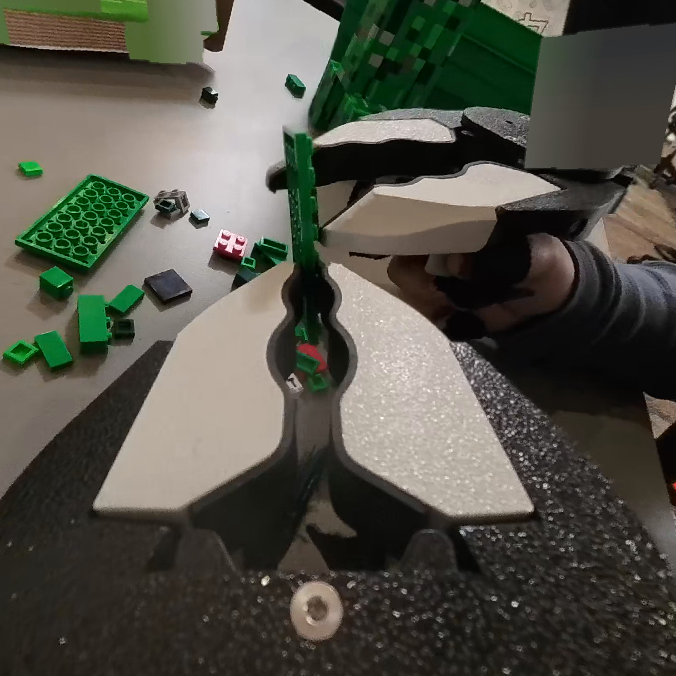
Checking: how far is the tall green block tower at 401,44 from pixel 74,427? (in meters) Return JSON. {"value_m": 0.343}
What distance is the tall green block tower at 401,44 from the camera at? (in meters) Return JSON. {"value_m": 0.311}
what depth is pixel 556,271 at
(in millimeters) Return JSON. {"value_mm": 215}
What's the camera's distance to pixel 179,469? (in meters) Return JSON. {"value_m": 0.070}
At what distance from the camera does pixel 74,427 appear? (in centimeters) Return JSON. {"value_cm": 7.5}
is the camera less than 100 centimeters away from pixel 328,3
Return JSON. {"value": false}
